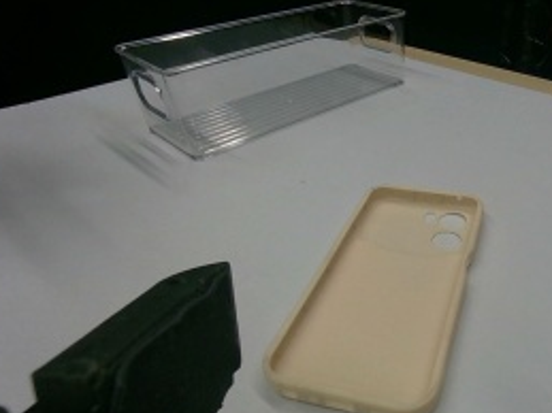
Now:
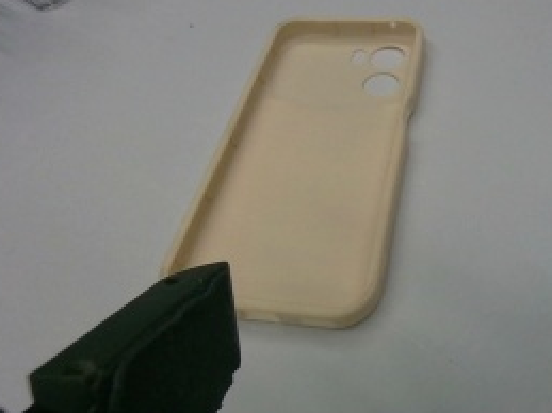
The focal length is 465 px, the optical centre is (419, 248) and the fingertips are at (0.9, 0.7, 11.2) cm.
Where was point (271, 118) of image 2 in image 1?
[359, 254]
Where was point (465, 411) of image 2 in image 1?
out of view
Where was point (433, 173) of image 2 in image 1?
[487, 311]
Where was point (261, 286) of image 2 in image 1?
[340, 378]
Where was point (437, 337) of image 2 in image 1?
out of view
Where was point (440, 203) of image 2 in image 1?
[491, 334]
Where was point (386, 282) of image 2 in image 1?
[443, 390]
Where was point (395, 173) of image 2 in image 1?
[456, 306]
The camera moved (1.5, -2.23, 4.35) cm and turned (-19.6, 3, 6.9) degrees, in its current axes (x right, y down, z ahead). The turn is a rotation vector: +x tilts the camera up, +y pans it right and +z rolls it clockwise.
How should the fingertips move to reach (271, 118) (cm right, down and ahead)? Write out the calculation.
In image 1: (359, 254)
Lens distortion: small
Without the rotation = (359, 254) rotated by (19.6, -3, -6.9) degrees = (321, 98)
Disparity in x = 321 − 271 = 50 px
Pixels from centre = 321 − 419 = -98 px
Depth = (focal length × move right − pixels from centre × move ahead) / disparity = (465 × 1.5 − (-98) × 4.35) / 50 = (697.5 − (-426.3)) / 50 = 1123.8 / 50 = 22.5 cm
Right of the camera = (x − centre x) × depth / focal length = (271 − 419) × 22.5 / 465 = -7.2 cm
Down from the camera = (y − centre y) × depth / focal length = (118 − 248) × 22.5 / 465 = -6.3 cm
From the fingertips = (right, down, depth) − fingertips = (-7.2, -6.3, 22.5) − (0.9, 0.7, 11.2) = (-8.1, -7.0, 11.3) cm
Would the fingertips close on that exact spot? no
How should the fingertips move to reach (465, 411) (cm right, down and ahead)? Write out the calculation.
In image 1: out of view, so can't triangulate
Depth ≈ 14.4 cm
Right of the camera = (x − centre x) × depth / focal length = (465 − 419) × 14.4 / 465 = 1.4 cm
Down from the camera = (y − centre y) × depth / focal length = (411 − 248) × 14.4 / 465 = 5.0 cm
From the fingertips = (right, down, depth) − fingertips = (1.4, 5.0, 14.4) − (0.9, 0.7, 11.2) = (0.5, 4.3, 3.2) cm
Would the fingertips close on that exact spot? no
